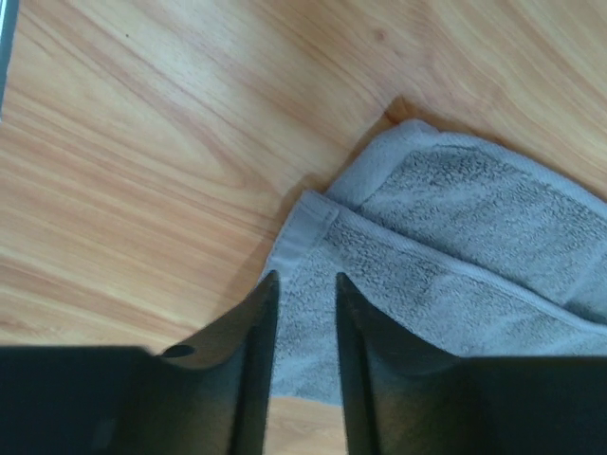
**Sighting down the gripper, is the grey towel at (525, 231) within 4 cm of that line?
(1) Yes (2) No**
2

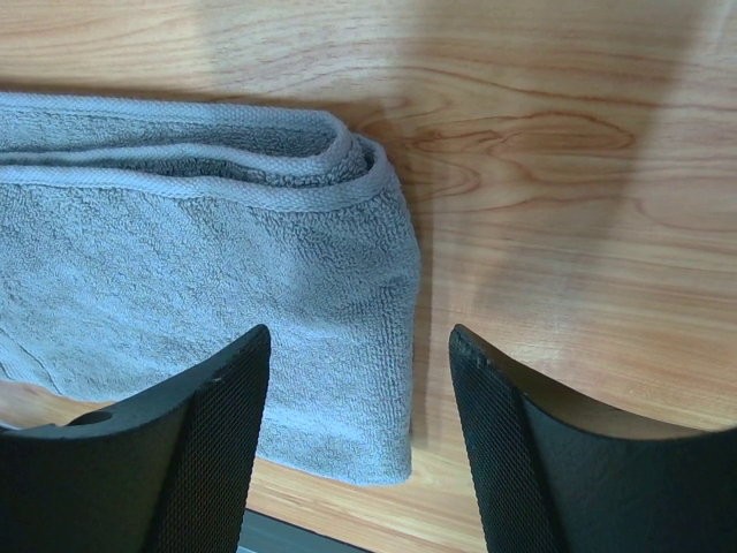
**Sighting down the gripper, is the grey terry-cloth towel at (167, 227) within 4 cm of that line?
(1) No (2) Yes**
1

